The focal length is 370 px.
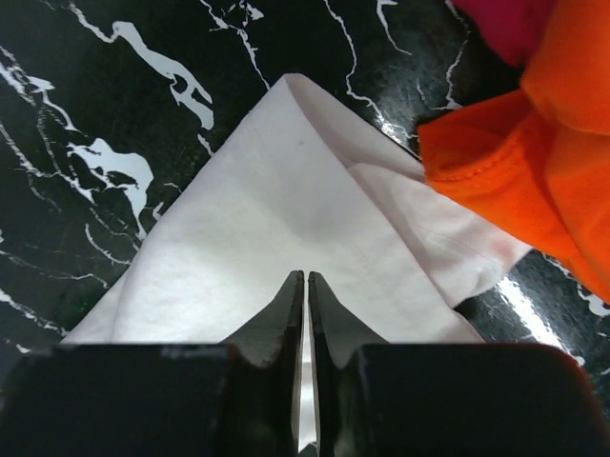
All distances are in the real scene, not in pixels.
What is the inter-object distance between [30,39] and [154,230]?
9.1 centimetres

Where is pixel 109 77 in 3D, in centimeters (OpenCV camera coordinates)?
(-8.4, -6.5, 15.5)

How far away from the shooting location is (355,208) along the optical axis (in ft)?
0.537

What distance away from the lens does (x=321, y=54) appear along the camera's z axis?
0.479 feet

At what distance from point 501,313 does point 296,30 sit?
0.584 ft

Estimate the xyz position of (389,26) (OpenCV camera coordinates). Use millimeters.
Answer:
(30, -78, 140)

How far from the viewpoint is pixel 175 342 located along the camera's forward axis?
0.631ft

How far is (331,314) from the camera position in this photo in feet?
0.326

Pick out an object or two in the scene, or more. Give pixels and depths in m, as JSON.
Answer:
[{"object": "orange t-shirt", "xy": [515, 162], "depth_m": 0.125}, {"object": "magenta t-shirt", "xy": [505, 24], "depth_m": 0.120}]

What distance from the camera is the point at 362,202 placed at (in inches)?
6.41

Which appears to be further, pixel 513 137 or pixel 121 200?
pixel 121 200

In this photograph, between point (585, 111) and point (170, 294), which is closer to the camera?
point (585, 111)

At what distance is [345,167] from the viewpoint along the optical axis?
0.160m

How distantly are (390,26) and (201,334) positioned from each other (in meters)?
0.165

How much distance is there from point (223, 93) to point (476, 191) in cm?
10.8

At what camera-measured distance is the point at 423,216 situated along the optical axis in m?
0.165

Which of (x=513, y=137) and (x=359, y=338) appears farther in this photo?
(x=513, y=137)

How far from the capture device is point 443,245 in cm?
16.9
